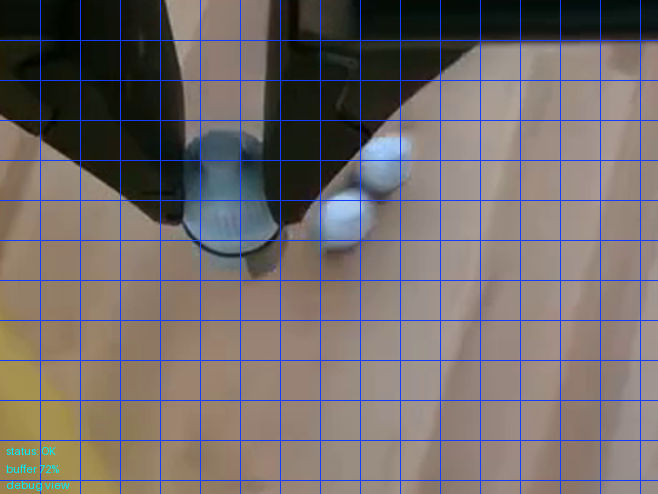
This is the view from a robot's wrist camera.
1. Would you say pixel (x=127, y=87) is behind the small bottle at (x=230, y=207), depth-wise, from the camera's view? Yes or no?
no
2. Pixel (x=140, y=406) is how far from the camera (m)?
0.252 metres
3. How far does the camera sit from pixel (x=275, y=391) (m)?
0.259 metres
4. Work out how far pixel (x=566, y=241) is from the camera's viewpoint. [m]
0.282 metres
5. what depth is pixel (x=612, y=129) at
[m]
0.292 metres
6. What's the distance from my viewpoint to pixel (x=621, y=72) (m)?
0.297 metres
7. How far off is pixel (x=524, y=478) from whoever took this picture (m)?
0.265 metres
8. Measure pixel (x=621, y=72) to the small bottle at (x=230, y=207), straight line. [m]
0.242 metres
